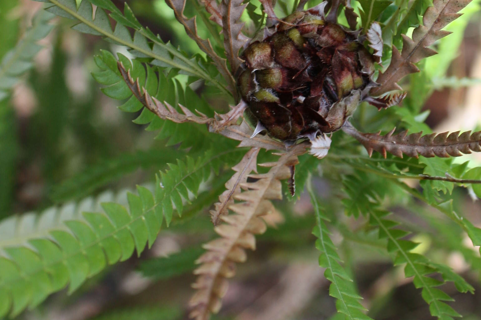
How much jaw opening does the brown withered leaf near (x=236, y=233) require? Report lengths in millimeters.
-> 12 mm
